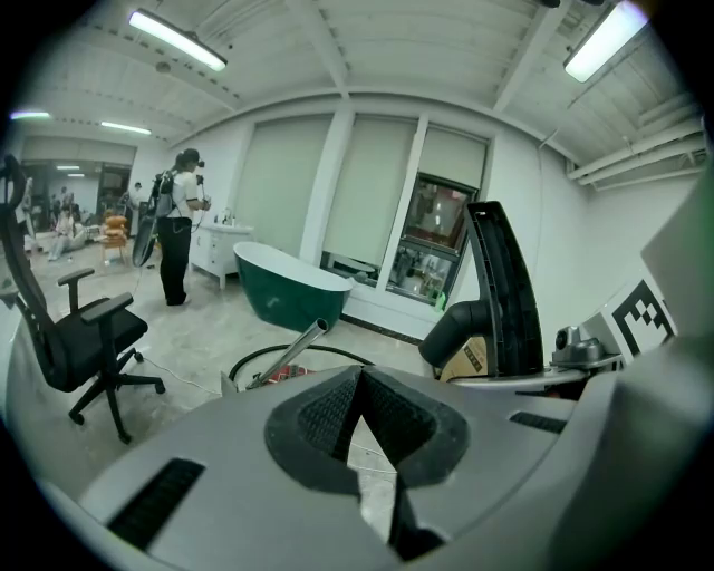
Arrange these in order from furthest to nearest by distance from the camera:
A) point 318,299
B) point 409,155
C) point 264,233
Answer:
1. point 264,233
2. point 409,155
3. point 318,299

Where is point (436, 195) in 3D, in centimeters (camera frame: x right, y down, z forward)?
(89.4, -100.7, 172.9)

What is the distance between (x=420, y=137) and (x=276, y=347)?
2485 mm

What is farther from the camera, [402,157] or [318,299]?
[402,157]

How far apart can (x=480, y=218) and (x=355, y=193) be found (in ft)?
6.28

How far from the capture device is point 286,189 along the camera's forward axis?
6.305ft

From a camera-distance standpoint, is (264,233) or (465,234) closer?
(465,234)

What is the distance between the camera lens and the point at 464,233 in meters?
1.71

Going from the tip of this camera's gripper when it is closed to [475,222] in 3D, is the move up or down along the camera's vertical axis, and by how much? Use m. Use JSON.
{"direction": "up", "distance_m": 0.123}

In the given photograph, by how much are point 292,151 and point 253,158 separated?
2.442ft

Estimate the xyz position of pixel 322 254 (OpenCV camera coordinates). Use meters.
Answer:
(-0.478, -0.361, 2.155)

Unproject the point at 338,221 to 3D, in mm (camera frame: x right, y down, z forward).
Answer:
(-249, -726, 1923)

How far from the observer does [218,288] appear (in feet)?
5.76

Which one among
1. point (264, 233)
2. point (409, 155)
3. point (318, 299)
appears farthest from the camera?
point (264, 233)

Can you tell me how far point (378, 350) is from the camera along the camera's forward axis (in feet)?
5.11

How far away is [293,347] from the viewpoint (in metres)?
0.38

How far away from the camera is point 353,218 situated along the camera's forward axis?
1.88m

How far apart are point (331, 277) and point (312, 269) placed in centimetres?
24.3

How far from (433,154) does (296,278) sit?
2.08 meters

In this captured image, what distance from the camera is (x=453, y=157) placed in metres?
1.50

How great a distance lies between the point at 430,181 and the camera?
1.69 m

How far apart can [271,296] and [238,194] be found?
201.3cm

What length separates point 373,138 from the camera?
1638 millimetres

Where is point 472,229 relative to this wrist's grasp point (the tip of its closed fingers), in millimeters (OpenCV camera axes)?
(122, -115, 59)

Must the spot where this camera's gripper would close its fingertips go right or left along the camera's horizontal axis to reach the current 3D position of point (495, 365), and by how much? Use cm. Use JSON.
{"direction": "right", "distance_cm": 10.9}

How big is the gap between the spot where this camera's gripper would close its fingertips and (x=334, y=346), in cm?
147.0

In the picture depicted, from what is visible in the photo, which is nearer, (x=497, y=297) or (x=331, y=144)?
(x=497, y=297)
